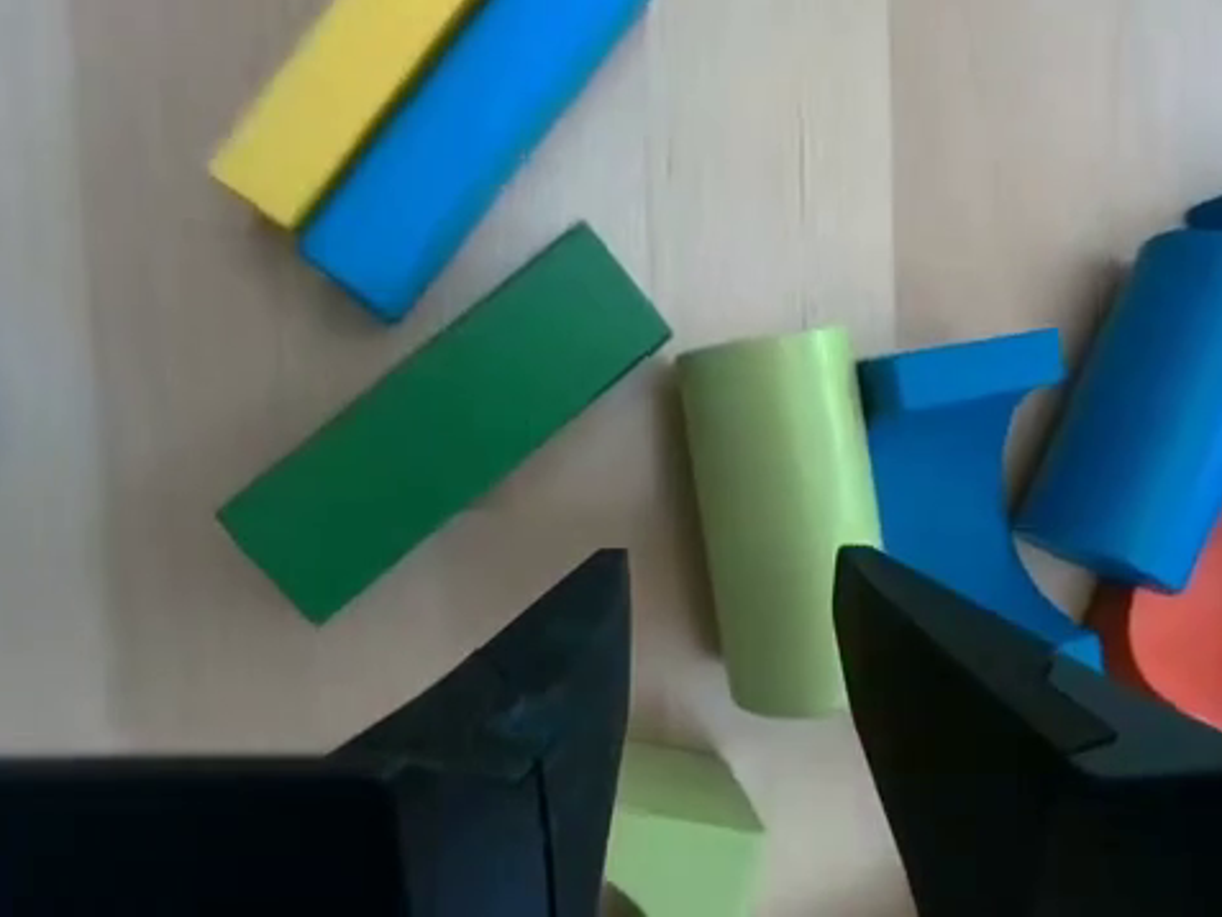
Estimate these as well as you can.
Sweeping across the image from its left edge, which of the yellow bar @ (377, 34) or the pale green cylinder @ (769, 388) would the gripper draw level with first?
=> The yellow bar.
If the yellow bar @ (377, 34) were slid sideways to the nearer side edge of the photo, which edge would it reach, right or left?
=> Left.
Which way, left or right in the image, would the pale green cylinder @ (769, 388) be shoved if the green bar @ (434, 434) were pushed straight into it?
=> Right.
